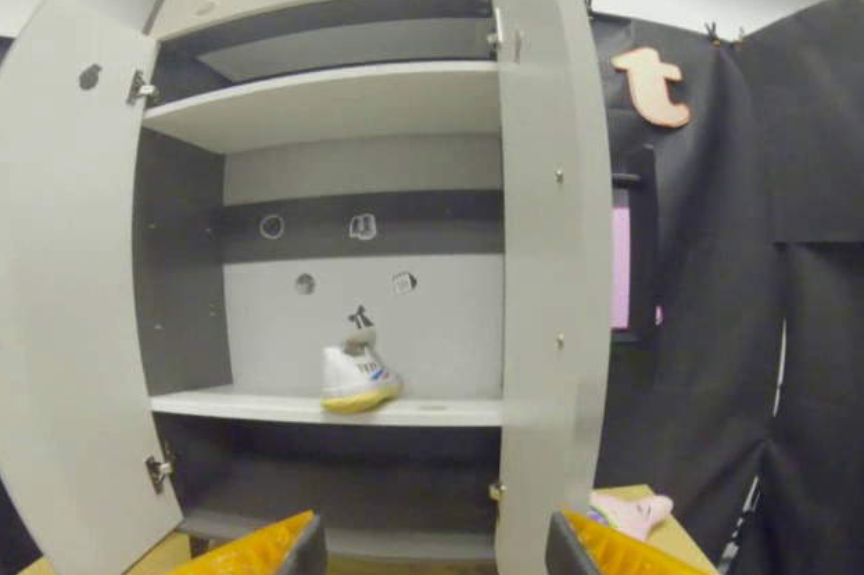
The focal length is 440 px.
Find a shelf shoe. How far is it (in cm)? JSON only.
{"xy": [358, 378], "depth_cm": 45.3}
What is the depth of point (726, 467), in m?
0.901
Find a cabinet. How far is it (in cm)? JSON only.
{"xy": [321, 187], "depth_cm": 65.0}
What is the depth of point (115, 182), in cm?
37.9
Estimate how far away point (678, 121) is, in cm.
76.7
